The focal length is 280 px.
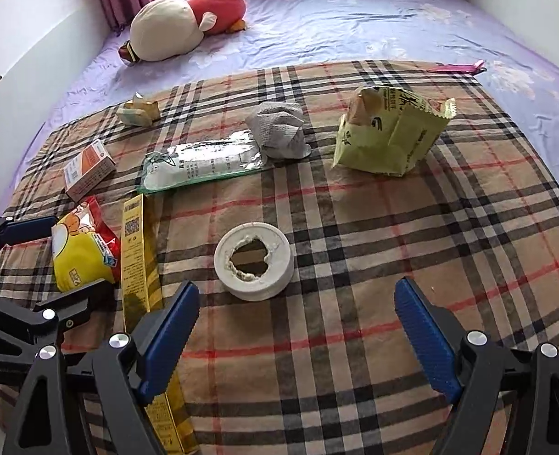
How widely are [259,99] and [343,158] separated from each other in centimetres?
12.9

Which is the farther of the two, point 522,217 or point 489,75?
point 489,75

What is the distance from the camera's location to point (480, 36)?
0.738 metres

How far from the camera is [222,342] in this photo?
0.127 metres

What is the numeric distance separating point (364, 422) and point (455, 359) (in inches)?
2.25

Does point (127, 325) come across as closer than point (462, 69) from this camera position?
Yes

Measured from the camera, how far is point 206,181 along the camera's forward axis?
7.23 inches

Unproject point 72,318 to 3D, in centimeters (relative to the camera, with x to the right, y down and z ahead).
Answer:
(-10.9, 4.9, 11.3)

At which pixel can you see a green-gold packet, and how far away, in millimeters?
(389, 131), 155 millimeters

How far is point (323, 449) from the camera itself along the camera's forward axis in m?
0.093

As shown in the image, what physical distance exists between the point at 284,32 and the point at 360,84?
2.817 ft

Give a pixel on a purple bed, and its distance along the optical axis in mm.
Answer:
[391, 23], 834 mm

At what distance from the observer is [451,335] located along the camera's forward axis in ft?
0.243

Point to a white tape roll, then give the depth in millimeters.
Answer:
(254, 260), 147 millimeters

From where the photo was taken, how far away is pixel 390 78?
0.232m

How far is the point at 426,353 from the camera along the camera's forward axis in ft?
0.266

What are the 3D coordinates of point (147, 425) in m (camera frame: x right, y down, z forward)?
(-0.032, 0.047, 0.049)

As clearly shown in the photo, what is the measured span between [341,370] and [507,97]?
86.7 cm

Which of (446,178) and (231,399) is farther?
(446,178)

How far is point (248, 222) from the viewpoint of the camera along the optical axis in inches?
6.39
